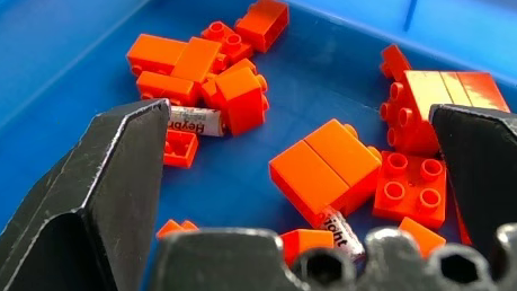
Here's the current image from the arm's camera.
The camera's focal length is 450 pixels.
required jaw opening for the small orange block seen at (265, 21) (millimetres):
23
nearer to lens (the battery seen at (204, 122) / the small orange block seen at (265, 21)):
battery
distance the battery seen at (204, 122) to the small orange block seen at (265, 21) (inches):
3
